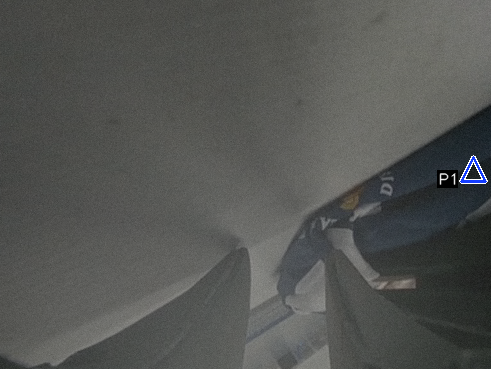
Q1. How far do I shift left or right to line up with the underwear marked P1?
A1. right by 2.8in

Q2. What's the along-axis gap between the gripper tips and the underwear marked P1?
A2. 2.3in

